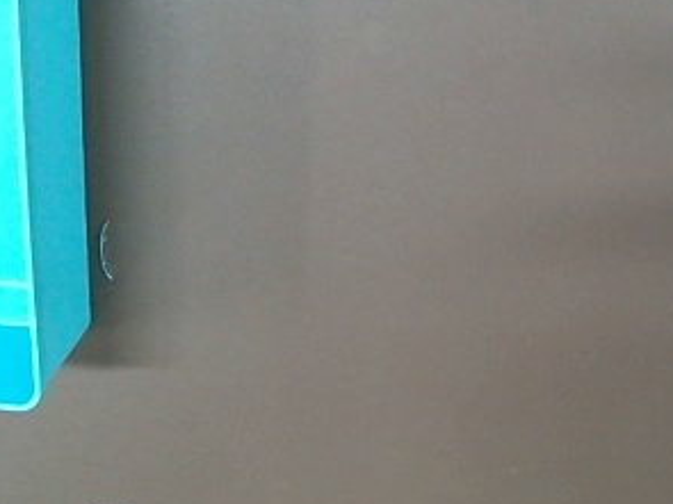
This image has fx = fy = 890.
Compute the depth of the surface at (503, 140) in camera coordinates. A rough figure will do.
59 cm
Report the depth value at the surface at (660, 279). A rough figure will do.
60 cm
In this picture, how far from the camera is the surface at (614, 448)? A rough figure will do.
64 cm
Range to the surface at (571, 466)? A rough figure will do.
64 cm
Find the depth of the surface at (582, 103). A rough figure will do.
57 cm
